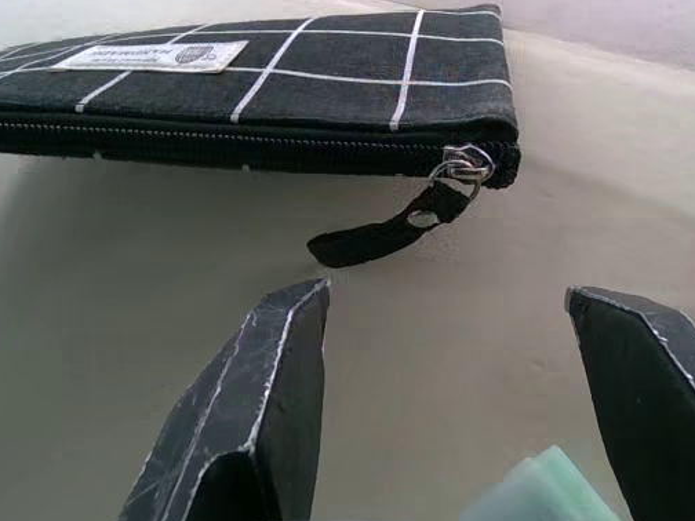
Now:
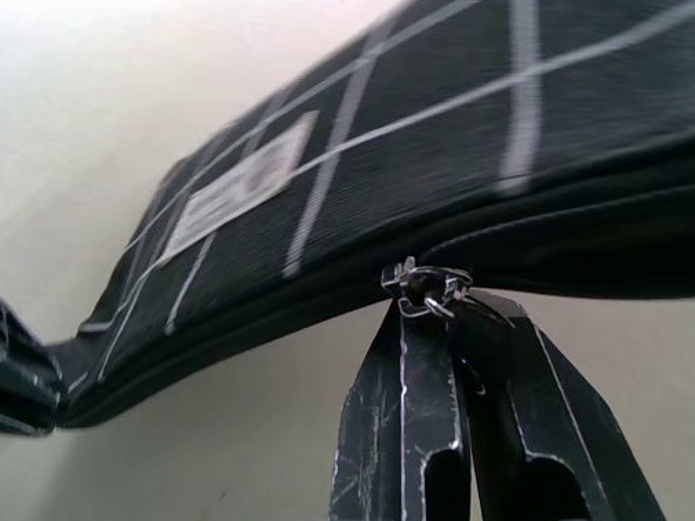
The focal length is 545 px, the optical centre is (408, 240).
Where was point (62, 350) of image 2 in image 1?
out of view
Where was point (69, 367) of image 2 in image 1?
out of view
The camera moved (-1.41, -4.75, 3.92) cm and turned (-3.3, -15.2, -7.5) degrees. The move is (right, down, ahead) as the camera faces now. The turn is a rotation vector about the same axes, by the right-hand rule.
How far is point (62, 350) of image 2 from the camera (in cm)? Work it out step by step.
In image 1: out of view, so can't triangulate
Depth by eye ≈ 15.9 cm
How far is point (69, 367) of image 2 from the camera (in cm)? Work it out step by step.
In image 1: out of view, so can't triangulate
Depth by eye ≈ 15.7 cm
